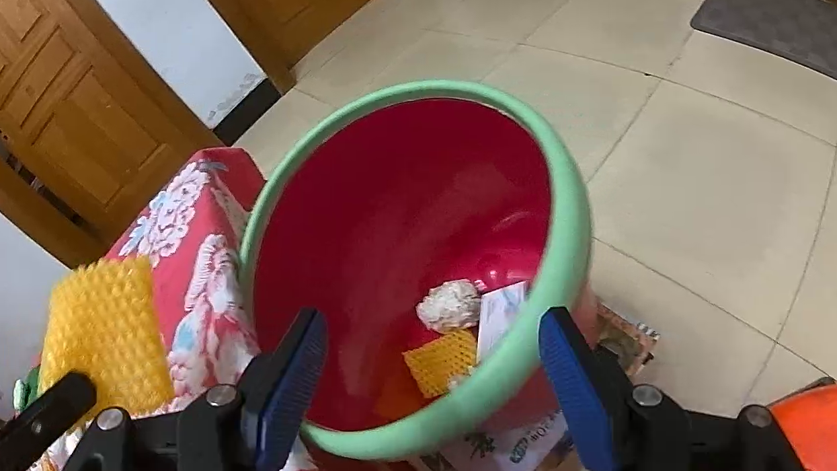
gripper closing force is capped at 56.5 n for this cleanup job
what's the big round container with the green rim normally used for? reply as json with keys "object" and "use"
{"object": "trash bin", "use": "holding rubbish"}
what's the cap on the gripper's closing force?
56.5 n
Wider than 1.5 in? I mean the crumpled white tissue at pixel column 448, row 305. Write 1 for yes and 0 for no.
1
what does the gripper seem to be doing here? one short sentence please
it seems to be putting trash into a bin or picking it out.
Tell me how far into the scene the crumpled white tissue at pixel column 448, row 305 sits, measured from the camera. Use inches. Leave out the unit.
16.5
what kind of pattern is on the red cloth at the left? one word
floral
